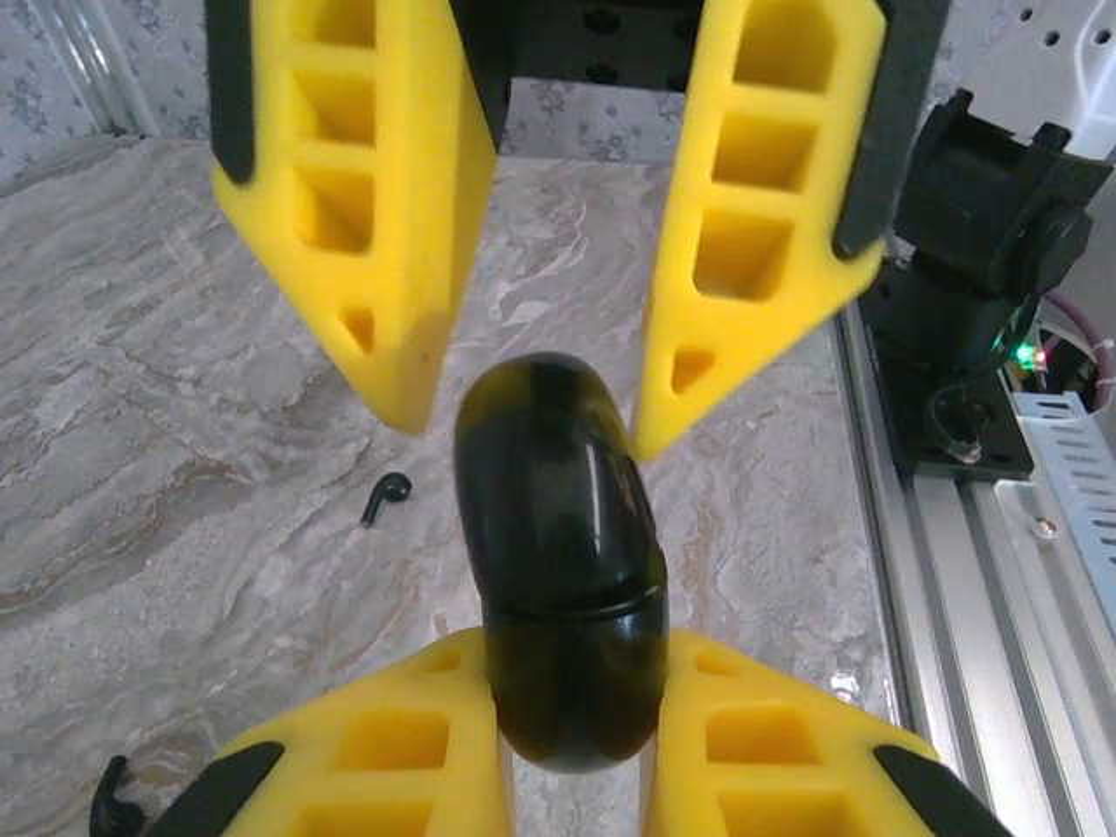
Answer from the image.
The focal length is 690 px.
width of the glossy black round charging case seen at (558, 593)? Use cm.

1.9

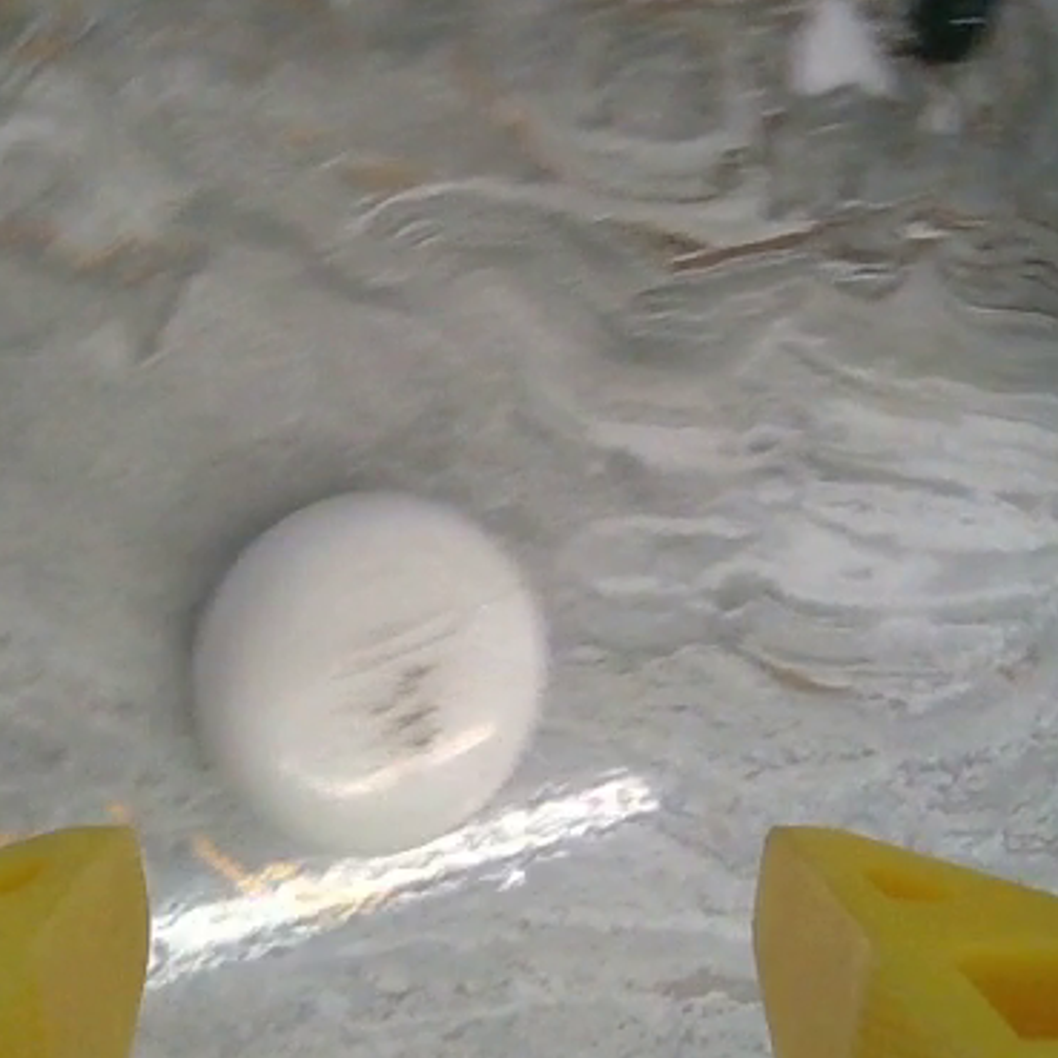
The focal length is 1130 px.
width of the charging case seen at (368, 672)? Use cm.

4.9

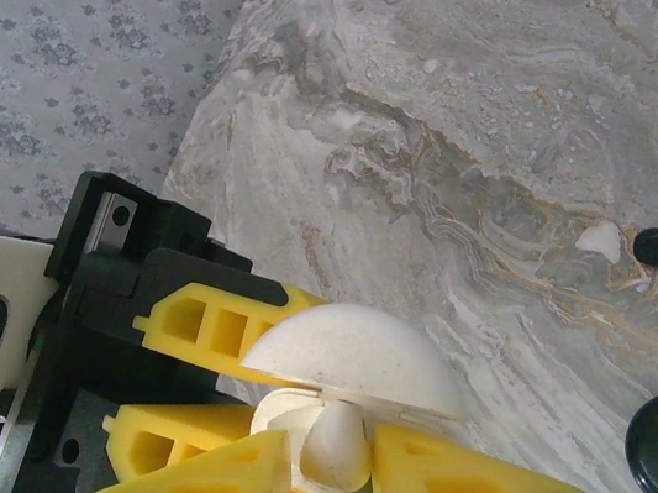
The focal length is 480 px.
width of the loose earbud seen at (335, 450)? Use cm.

1.2

